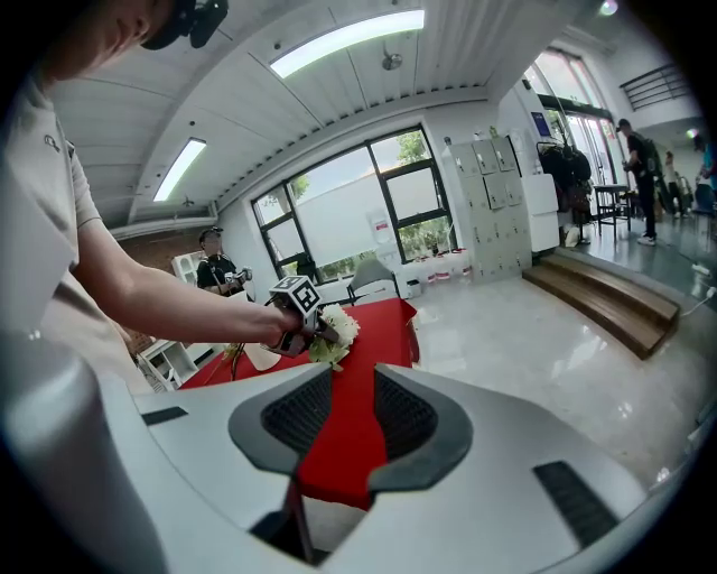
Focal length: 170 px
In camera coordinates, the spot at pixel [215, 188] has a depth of 2.40m.
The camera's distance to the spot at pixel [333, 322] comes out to 0.43m.
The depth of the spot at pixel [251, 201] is 3.05m.
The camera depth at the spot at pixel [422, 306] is 2.06m.
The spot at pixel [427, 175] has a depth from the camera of 2.38m.
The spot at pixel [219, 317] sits 0.22m from the camera.
